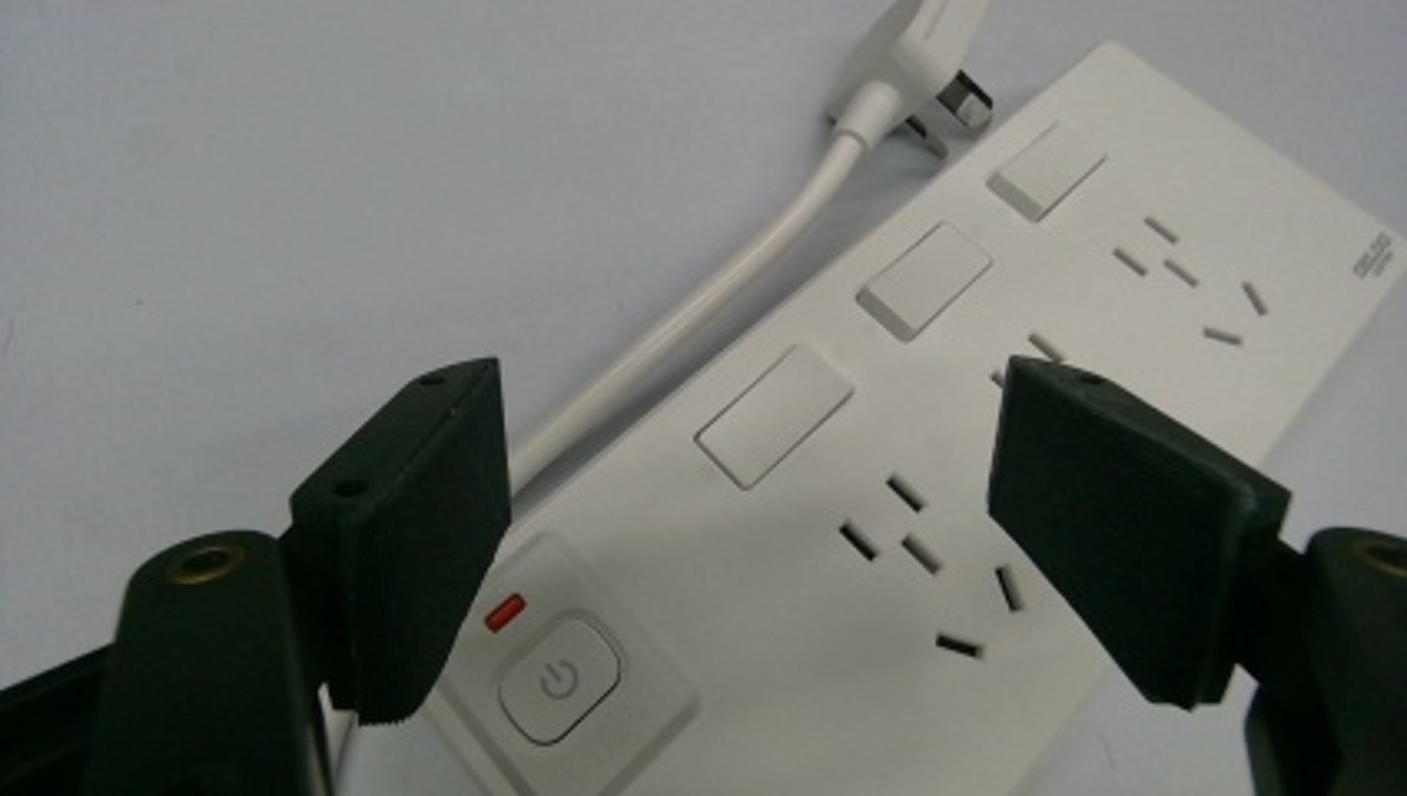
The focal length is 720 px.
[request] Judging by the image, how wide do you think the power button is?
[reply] 18 mm
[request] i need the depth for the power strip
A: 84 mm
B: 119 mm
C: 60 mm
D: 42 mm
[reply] B: 119 mm
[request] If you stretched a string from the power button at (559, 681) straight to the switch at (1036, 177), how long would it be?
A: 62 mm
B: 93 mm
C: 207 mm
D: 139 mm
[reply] D: 139 mm
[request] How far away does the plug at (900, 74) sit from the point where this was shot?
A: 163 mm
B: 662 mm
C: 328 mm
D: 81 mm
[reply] A: 163 mm
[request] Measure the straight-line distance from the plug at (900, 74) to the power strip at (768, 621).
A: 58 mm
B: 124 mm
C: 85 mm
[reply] B: 124 mm
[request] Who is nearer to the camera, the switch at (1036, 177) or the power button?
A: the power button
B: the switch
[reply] A: the power button
